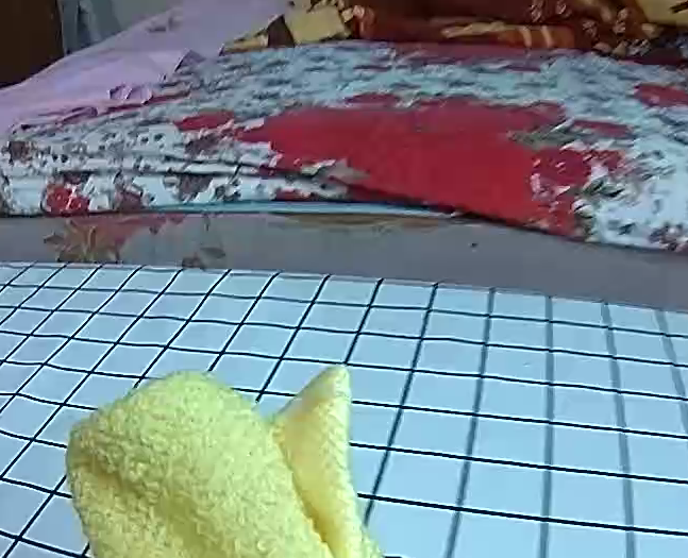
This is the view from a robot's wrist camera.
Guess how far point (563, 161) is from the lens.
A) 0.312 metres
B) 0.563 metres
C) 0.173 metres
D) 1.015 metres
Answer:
B
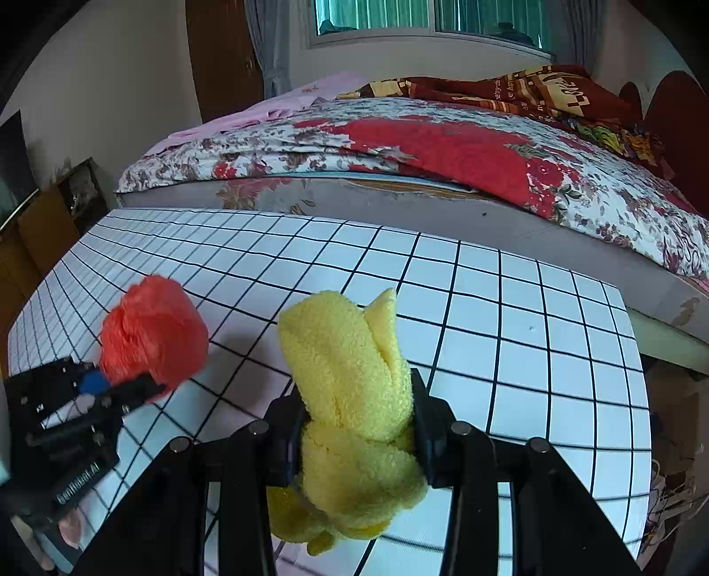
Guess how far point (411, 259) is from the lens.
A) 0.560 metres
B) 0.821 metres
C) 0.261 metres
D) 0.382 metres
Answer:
C
